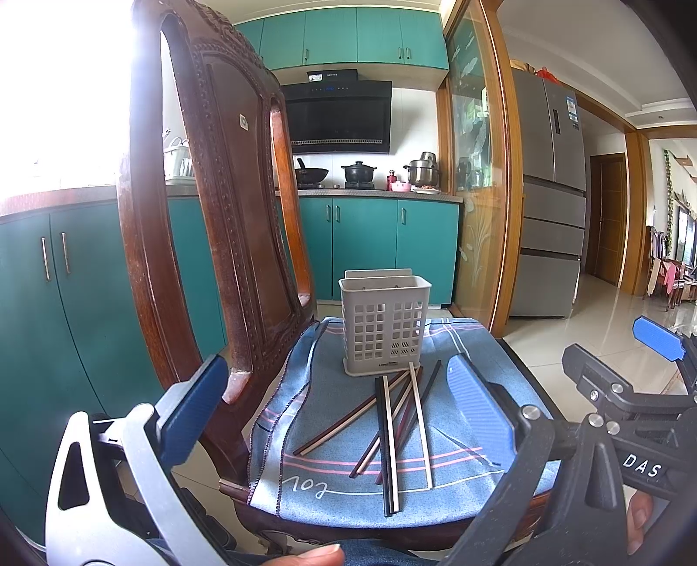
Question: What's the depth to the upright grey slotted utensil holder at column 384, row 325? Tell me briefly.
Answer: I'd estimate 0.37 m.

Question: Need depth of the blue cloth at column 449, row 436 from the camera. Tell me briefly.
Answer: Close to 0.25 m.

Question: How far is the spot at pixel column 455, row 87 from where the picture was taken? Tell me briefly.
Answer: About 1.41 m from the camera.

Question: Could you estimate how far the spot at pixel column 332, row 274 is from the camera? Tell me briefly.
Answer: Roughly 1.78 m from the viewpoint.

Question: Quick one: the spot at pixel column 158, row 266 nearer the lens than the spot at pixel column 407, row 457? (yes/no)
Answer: Yes

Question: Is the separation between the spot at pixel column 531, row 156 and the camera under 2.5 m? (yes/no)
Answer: Yes

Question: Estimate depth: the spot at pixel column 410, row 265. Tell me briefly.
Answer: Maybe 1.69 m.

